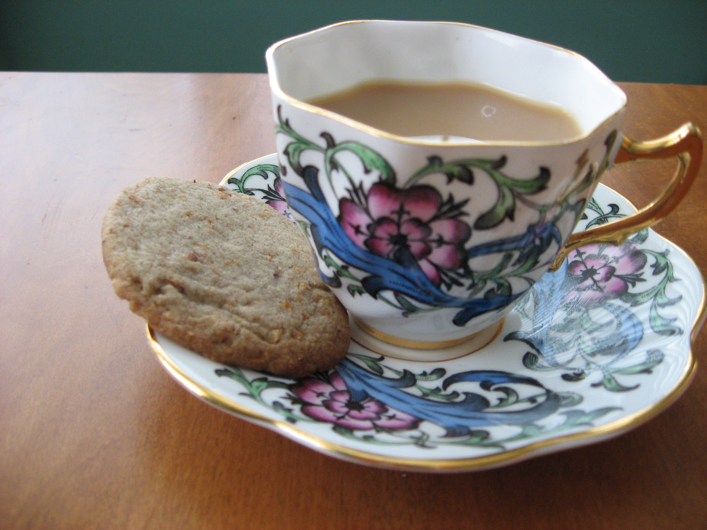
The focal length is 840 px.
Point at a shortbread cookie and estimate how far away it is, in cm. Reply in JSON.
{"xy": [223, 278], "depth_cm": 20.0}
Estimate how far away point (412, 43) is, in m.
0.246
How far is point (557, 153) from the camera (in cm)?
17.6
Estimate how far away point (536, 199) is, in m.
0.183
